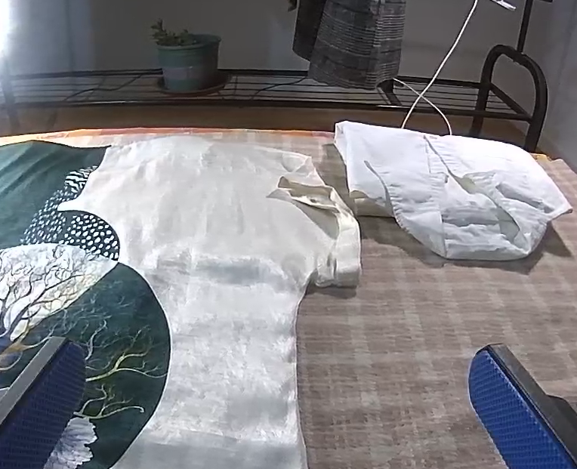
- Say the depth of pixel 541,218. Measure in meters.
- Looks like 0.46 m.
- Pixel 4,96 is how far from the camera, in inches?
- Estimated at 41 in.
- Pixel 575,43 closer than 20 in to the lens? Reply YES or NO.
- NO
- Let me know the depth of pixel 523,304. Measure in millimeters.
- I'd say 389 mm.
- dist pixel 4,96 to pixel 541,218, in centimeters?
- roughly 123 cm
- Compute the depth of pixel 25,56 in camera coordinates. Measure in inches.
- It's 56 in away.
